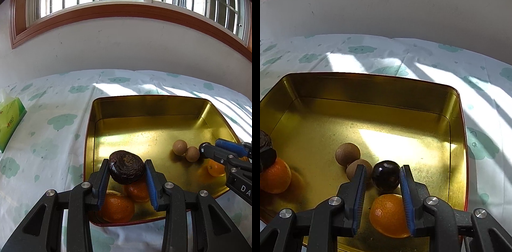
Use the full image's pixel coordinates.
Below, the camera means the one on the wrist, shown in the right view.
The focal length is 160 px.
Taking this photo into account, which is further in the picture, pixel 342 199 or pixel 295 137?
pixel 295 137

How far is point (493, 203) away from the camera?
0.13 metres

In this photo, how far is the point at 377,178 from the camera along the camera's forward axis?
0.14m

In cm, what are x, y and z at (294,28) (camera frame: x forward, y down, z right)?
(56.9, -45.1, -41.6)

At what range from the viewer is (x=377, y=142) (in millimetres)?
184

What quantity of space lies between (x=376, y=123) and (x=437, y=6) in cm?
41.4

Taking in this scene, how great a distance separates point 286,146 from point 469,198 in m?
0.22

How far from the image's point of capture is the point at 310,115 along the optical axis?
214 mm

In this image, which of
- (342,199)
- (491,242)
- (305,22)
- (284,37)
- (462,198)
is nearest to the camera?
(491,242)

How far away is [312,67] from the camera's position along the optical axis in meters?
0.30

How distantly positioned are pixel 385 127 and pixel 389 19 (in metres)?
0.43

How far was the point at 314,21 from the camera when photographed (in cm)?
52.3

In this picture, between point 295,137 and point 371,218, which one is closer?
point 371,218

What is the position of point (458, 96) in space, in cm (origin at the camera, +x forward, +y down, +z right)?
(15.7, -3.0, 7.5)

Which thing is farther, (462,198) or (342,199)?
(462,198)

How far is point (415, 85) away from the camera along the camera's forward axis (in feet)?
0.59

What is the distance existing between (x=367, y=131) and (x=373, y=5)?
18.01 inches

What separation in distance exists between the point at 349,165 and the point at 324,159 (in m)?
0.04

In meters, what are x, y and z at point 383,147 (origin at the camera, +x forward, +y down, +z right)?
(0.179, 0.024, -0.003)

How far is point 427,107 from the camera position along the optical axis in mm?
199

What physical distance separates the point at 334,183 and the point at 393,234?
7.8cm

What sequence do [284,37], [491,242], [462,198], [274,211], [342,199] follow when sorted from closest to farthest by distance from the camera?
[491,242] → [342,199] → [462,198] → [274,211] → [284,37]

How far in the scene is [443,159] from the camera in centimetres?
16.7
